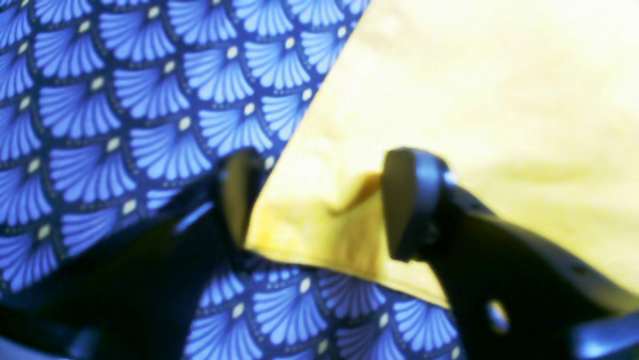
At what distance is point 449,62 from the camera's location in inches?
5.40

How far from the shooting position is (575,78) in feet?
0.479

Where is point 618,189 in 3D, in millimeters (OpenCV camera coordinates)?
(143, 3, 129)

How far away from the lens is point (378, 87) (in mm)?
131

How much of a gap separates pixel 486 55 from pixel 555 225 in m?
0.090

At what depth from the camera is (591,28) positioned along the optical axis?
151 mm

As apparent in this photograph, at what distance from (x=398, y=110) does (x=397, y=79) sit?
0.016 metres

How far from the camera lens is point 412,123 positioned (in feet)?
0.425

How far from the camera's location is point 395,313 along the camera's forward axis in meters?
0.114

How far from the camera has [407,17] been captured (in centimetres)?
13.4

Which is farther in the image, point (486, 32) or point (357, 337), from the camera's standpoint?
point (486, 32)

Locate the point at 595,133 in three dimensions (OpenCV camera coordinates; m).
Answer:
(0.141, -0.026, 0.139)

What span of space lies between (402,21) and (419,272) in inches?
4.71

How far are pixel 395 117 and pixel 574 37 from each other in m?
0.120

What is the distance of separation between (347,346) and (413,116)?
0.106m

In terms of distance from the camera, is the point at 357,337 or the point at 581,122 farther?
the point at 581,122

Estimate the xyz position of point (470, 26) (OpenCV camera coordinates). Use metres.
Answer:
(0.076, -0.081, 0.139)

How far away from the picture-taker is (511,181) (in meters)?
0.118

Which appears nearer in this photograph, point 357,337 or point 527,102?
point 357,337

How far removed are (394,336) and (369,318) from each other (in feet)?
0.043

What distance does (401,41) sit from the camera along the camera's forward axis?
0.439ft
